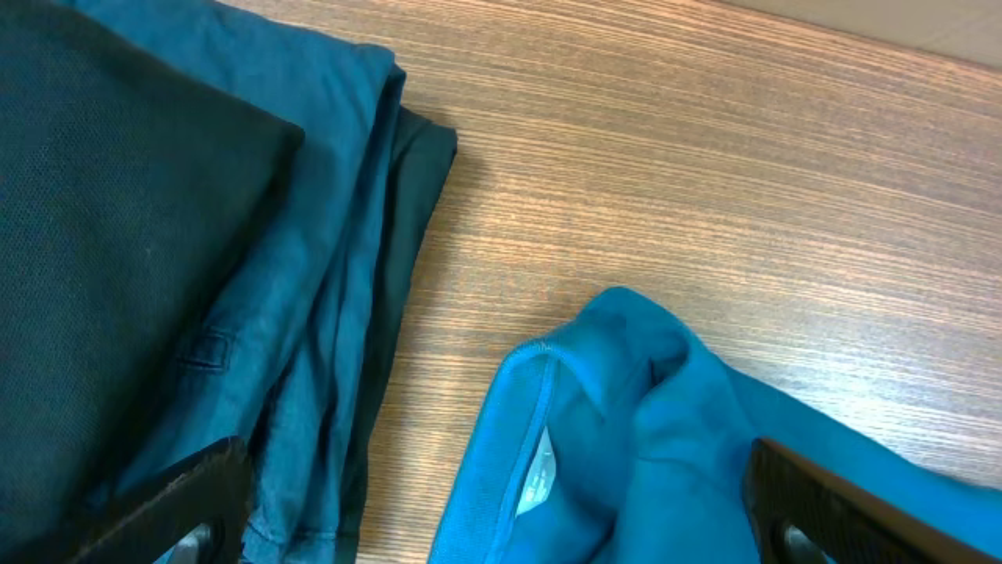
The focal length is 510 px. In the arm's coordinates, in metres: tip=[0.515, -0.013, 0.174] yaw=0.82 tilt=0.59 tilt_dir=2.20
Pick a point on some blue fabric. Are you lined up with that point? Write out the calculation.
Blue fabric: pixel (262, 378)
Where the gripper would land: (458, 385)
Gap right in the image ~ -0.075 m
Gap up in the image ~ 0.009 m
Image right, in the arm's axes = (cos(yaw), sin(yaw)) = (cos(0.82), sin(0.82)) = (0.682, 0.731)
Image up, in the arm's axes = (-sin(yaw), cos(yaw)) = (-0.731, 0.682)
Move = gap right * image right + gap up * image up = -0.075 * (0.682, 0.731) + 0.009 * (-0.731, 0.682) = (-0.058, -0.049) m
Goal = tip + move = (0.515, -0.013) + (-0.058, -0.049) = (0.457, -0.062) m
Distance to move = sqrt((-0.058)**2 + (-0.049)**2) = 0.076 m
Lined up (within 0.02 m)? 0.076 >= 0.02, so no
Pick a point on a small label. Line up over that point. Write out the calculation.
Small label: pixel (540, 477)
Where the gripper would land: (458, 385)
Gap right in the image ~ 0.042 m
Gap up in the image ~ -0.043 m
Image right, in the arm's axes = (cos(yaw), sin(yaw)) = (cos(0.82), sin(0.82)) = (0.682, 0.731)
Image up, in the arm's axes = (-sin(yaw), cos(yaw)) = (-0.731, 0.682)
Move = gap right * image right + gap up * image up = 0.042 * (0.682, 0.731) + (-0.043) * (-0.731, 0.682) = (0.060, 0.001) m
Goal = tip + move = (0.515, -0.013) + (0.060, 0.001) = (0.575, -0.012) m
Distance to move = sqrt(0.060**2 + 0.001**2) = 0.060 m
Lined up before the move (within 0.02 m)? 0.060 >= 0.02, so no
